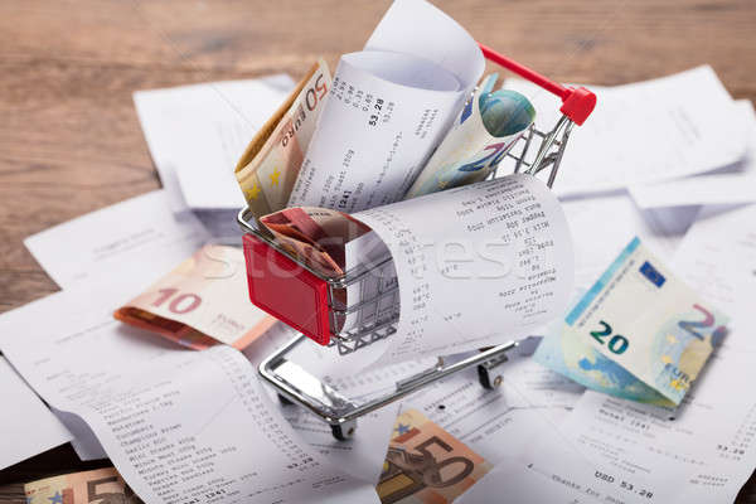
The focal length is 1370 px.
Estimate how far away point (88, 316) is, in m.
0.541
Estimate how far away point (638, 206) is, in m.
0.603
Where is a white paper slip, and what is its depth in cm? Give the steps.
Position in the image: (645, 132)
Opposite edges: (539, 125), (738, 120)
Apparent span = √((738 - 539)² + (125 - 120)²) = 199 px
Actual span ≈ 9.3 cm
Distance = focal length × actual span / apparent span = 1370 × 9.3 / 199 = 64.0 cm
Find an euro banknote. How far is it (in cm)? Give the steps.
Position in the image: (635, 332)
Opposite edges: (534, 357), (726, 316)
Apparent span = √((726 - 534)² + (357 - 316)²) = 196 px
Actual span ≈ 7.4 cm
Distance = focal length × actual span / apparent span = 1370 × 7.4 / 196 = 51.7 cm
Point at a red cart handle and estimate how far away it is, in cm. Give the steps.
Position in the image: (567, 95)
Opposite edges: (478, 44), (592, 111)
Apparent span = √((592 - 478)² + (111 - 44)²) = 132 px
Actual span ≈ 4.3 cm
Distance = focal length × actual span / apparent span = 1370 × 4.3 / 132 = 44.6 cm
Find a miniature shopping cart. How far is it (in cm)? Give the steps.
Position in the image: (378, 287)
Opposite edges: (269, 382), (594, 95)
Apparent span = √((594 - 269)² + (382 - 95)²) = 434 px
Actual span ≈ 14.3 cm
Distance = focal length × actual span / apparent span = 1370 × 14.3 / 434 = 45.1 cm
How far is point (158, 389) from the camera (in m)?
0.495
